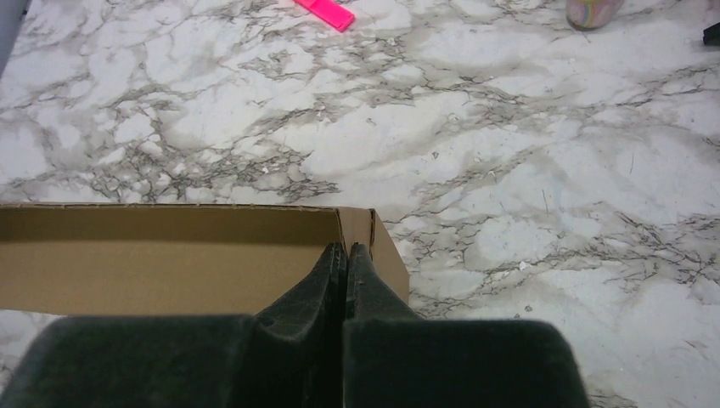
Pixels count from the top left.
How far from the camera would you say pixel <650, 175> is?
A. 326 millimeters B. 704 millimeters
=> A
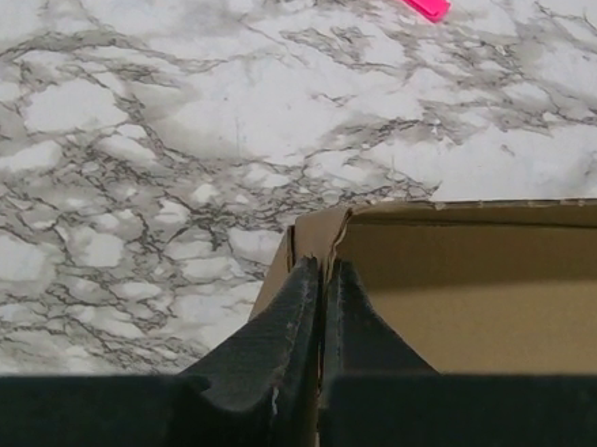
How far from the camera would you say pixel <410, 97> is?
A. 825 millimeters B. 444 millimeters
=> B
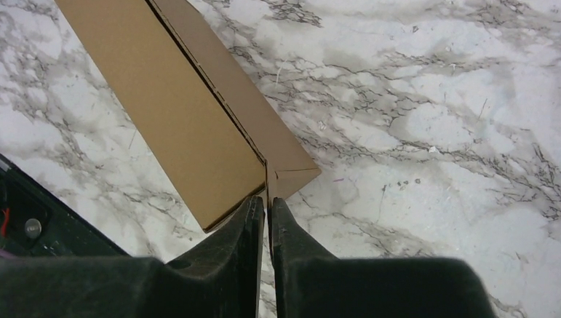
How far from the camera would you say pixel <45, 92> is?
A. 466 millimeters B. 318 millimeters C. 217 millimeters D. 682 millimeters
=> A
